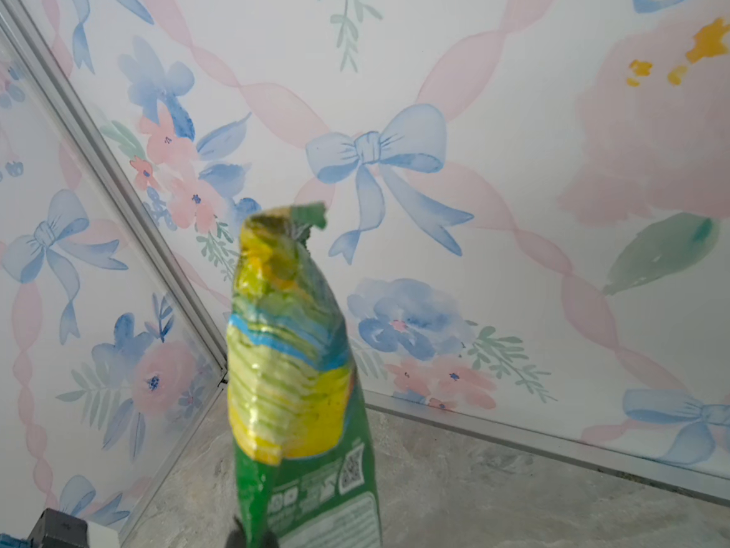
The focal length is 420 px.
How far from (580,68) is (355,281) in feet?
0.975

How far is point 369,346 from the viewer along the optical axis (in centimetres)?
63.3

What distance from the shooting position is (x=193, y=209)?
585mm

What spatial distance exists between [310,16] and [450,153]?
0.548ft

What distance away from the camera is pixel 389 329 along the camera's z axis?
59.6 cm

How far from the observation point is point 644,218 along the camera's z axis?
40.7 centimetres

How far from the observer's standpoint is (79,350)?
549 mm

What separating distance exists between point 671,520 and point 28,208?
81.6 centimetres

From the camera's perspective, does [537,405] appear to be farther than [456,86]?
Yes

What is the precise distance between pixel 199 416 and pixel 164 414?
0.066m

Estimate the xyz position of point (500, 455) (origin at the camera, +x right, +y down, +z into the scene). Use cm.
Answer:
(16.2, 21.7, 57.3)

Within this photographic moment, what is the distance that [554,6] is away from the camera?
0.340 metres

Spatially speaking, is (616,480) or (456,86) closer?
(456,86)

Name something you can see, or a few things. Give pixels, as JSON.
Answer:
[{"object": "green-yellow packet", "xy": [295, 380]}]

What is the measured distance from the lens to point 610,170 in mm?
391

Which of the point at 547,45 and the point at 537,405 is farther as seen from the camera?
the point at 537,405

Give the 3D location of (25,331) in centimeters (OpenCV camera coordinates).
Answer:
(-46.0, 7.0, 47.6)

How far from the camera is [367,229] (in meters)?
0.505
